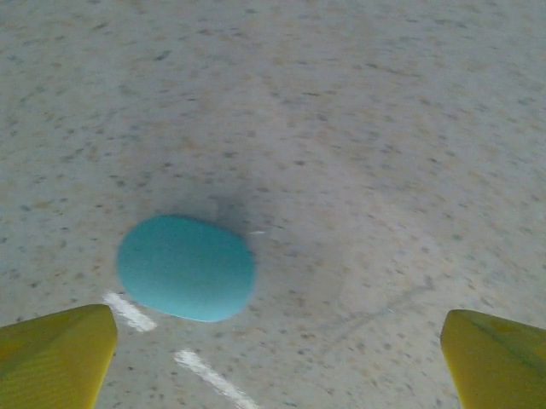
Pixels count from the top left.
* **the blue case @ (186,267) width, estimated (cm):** 4.1
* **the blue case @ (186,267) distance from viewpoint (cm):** 13.7
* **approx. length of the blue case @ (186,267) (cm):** 5.8
